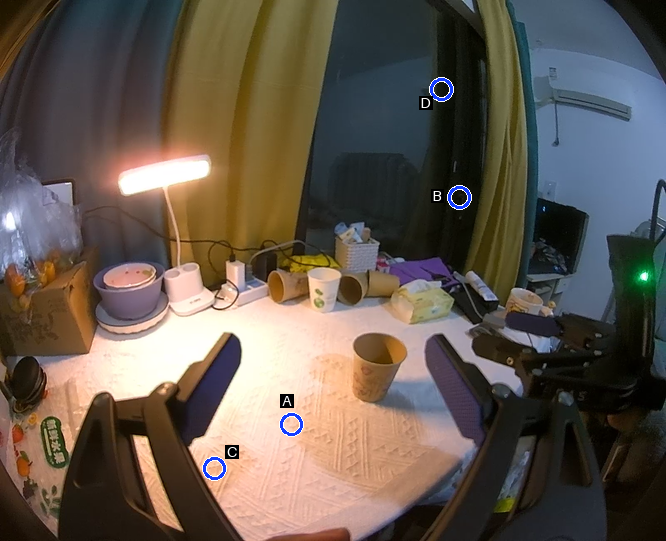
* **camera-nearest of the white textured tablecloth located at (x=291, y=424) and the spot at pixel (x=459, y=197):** the white textured tablecloth located at (x=291, y=424)
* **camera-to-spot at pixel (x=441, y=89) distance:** 0.981 meters
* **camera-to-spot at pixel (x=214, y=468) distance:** 0.192 meters
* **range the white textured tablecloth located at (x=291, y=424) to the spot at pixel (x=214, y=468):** 0.115 meters
